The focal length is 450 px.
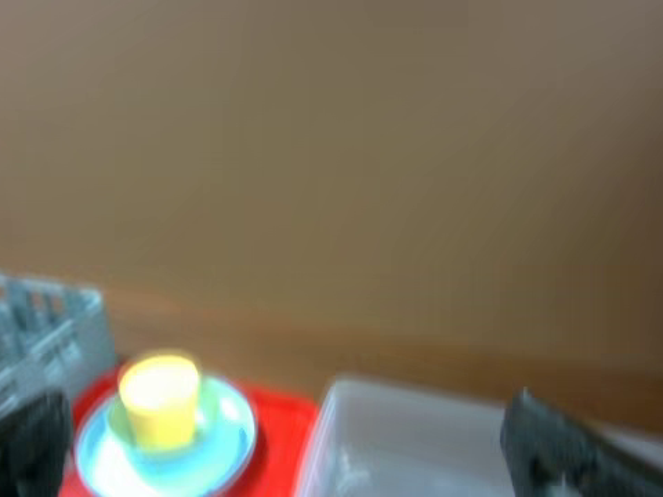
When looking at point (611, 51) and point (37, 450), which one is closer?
point (37, 450)

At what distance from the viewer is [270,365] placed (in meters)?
0.617

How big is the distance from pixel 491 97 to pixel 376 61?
14.5 cm

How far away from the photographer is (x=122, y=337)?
25.50 inches

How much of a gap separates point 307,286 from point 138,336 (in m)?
0.269

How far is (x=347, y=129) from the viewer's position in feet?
1.965

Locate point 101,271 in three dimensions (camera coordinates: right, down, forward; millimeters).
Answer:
(-413, 41, 766)

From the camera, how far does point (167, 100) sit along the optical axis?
62.1cm

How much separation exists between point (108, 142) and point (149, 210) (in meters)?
0.121

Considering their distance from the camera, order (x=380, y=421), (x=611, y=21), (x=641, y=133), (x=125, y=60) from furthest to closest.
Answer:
(x=125, y=60) → (x=641, y=133) → (x=611, y=21) → (x=380, y=421)

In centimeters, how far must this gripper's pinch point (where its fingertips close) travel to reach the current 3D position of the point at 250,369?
53.6

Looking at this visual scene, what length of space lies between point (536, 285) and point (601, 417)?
0.176 meters

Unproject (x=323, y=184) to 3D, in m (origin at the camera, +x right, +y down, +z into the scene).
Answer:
(-0.012, -0.091, 0.635)

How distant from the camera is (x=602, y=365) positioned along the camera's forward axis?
26.54 inches

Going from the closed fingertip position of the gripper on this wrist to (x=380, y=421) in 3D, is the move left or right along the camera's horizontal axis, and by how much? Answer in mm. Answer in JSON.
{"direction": "right", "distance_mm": 57}

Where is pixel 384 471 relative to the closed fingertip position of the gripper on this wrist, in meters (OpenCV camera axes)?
(0.063, 0.195, 0.372)

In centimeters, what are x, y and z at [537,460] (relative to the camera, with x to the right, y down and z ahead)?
(3.7, 3.9, 8.6)

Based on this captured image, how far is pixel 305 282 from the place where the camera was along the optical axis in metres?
0.704

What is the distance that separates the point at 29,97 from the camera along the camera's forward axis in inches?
25.70

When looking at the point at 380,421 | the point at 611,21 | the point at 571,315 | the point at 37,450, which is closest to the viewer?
the point at 37,450

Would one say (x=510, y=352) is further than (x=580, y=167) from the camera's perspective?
Yes

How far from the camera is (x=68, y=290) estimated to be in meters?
0.579

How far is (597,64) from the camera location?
527 millimetres

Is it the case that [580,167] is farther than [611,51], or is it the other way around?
[580,167]

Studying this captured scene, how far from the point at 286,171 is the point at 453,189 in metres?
0.228

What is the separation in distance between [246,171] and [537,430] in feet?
1.971

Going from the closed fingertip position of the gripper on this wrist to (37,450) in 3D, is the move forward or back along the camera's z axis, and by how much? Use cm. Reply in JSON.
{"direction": "back", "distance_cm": 1.8}
